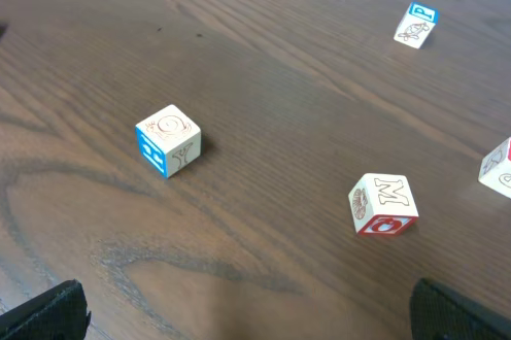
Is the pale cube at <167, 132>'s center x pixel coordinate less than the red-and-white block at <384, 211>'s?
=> yes
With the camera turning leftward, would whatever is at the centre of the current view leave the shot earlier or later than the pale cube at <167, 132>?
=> earlier
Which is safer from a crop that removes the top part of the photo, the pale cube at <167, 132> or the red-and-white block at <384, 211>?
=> the red-and-white block
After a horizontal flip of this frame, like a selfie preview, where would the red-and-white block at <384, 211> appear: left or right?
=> left
